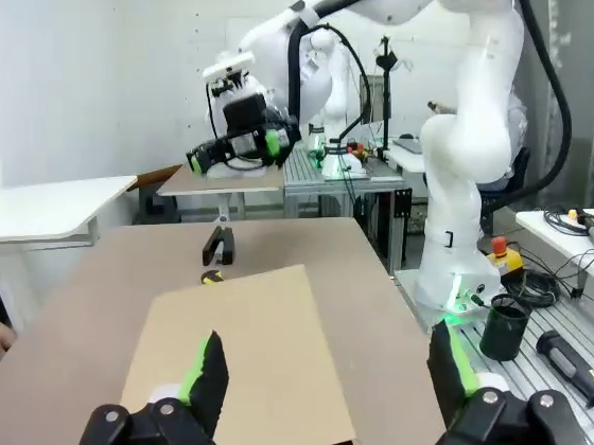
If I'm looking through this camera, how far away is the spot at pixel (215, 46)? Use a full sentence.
In this image, the depth of the spot at pixel (215, 46) is roughly 281.5 cm.
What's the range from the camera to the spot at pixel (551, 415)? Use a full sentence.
The picture puts the spot at pixel (551, 415) at a depth of 8.2 cm.
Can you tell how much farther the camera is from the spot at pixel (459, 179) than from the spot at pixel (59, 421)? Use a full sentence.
The spot at pixel (459, 179) is more remote from the camera than the spot at pixel (59, 421) by 36.3 cm.
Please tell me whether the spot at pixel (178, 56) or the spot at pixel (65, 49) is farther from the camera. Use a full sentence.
Of the two, the spot at pixel (178, 56) and the spot at pixel (65, 49), the farther is the spot at pixel (178, 56).
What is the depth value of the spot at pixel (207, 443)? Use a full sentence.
The distance from the camera to the spot at pixel (207, 443) comes out to 8.7 cm.
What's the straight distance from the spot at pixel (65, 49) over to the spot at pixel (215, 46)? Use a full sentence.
Going straight from the spot at pixel (65, 49) to the spot at pixel (215, 46) covers 124.9 cm.
